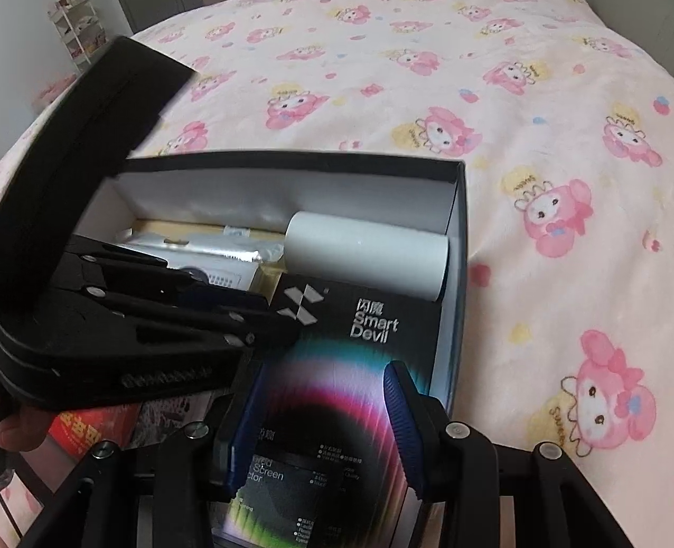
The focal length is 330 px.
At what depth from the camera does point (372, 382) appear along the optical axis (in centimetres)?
17.0

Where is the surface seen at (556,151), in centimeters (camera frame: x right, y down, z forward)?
(21.6, -12.2, 25.1)

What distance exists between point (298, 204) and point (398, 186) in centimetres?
7.1

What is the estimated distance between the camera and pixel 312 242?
20.1cm

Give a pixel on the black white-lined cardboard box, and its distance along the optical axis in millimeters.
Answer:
[457,260], 140 millimeters

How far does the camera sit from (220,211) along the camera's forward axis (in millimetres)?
243

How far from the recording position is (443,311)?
0.576 feet

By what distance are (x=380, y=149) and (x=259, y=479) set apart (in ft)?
0.97

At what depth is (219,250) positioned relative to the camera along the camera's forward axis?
0.23 metres

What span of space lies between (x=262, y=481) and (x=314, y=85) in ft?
1.46

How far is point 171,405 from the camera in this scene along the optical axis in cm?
17.2

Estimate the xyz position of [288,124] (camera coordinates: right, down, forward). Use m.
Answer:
(-0.055, -0.174, 0.348)

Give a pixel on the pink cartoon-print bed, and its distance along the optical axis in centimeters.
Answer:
(568,133), 25.5 centimeters

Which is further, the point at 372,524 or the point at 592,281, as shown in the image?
the point at 592,281

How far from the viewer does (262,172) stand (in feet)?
0.64

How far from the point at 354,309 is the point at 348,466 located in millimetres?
90

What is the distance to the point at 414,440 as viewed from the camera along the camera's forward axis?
0.07m

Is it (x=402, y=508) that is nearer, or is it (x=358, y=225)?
(x=402, y=508)

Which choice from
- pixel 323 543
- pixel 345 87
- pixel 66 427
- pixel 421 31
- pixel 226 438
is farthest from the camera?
pixel 421 31
